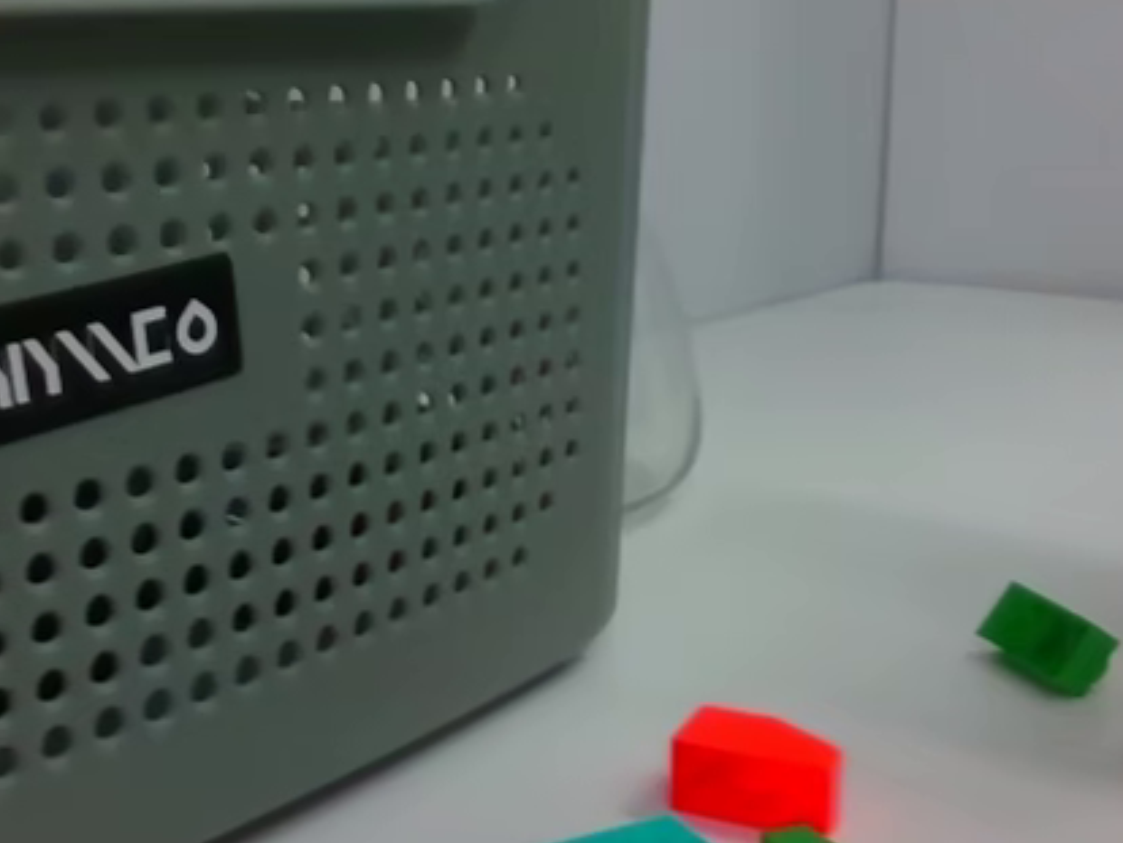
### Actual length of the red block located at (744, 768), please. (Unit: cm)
About 3.2 cm

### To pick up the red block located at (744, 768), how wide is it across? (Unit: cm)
About 2.3 cm

